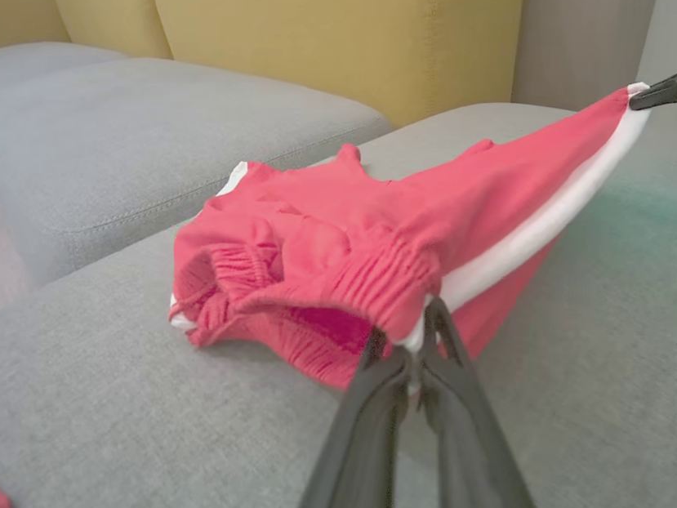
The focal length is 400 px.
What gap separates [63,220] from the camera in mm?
512

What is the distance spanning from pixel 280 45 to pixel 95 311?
2.803ft

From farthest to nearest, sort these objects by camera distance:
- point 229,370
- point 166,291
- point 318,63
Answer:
point 318,63 > point 166,291 > point 229,370

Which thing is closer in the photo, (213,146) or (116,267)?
(116,267)

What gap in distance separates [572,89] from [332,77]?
1.659 feet

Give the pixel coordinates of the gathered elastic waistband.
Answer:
[371,278]

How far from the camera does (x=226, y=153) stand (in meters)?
0.589

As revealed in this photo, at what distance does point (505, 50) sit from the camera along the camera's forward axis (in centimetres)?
77.7

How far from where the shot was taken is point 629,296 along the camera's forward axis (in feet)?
0.718

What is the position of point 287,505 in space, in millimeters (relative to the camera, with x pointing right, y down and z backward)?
(-20, 97, -153)

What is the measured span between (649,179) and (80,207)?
0.616 metres

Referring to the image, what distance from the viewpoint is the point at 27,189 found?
0.594 m

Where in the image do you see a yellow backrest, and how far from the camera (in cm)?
[339, 29], 79.6 cm

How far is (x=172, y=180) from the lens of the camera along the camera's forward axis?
0.546 m

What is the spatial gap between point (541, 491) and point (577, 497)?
0.57 inches

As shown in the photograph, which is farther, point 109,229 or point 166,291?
point 109,229

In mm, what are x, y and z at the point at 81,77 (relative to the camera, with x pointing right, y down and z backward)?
(-597, -413, -1056)

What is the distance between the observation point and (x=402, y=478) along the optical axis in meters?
0.154

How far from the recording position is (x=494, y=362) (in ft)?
0.633
